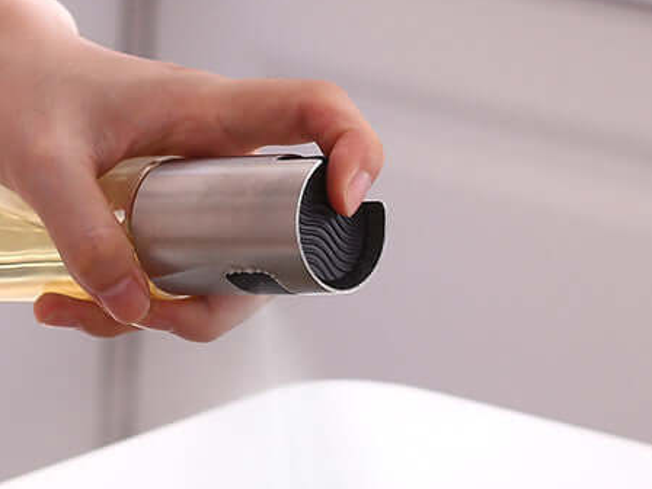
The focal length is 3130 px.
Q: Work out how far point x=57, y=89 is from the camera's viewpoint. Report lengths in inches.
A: 47.0
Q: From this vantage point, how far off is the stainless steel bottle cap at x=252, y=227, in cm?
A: 103.7
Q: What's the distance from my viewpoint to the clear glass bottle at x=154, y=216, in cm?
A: 108.0
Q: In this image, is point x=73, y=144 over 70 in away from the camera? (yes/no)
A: No
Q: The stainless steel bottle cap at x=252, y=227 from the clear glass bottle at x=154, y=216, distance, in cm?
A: 5.5
